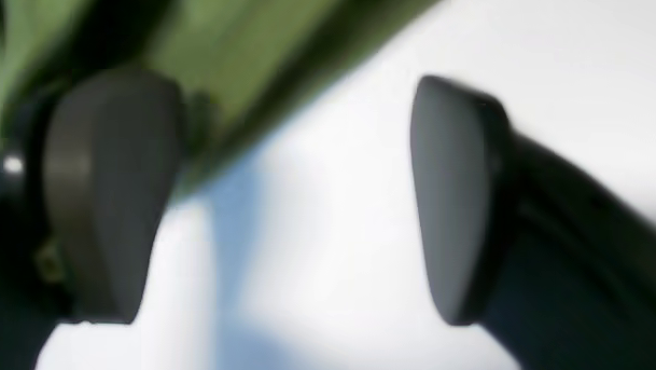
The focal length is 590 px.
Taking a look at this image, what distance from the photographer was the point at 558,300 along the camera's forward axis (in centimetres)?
7.7

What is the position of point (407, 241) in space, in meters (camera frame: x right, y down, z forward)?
(0.017, 0.012, 0.130)

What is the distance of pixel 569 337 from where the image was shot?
0.247 ft

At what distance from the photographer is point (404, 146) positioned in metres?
0.130

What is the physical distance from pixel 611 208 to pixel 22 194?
0.248 ft

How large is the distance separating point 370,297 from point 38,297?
7.2cm

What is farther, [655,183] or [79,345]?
[79,345]

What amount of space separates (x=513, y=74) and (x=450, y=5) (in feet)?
0.061

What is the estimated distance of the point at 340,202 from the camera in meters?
0.137

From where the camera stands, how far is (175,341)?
0.159m

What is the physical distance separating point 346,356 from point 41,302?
0.235 ft

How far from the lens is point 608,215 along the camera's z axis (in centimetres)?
7.5

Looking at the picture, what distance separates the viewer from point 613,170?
0.364ft

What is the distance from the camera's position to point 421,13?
0.119 m

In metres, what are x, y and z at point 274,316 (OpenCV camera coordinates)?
(-0.013, 0.032, 0.145)

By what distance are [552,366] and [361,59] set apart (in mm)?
70

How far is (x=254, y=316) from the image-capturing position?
147 mm

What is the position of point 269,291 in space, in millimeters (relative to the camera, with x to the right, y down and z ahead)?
(-15, 26, 146)
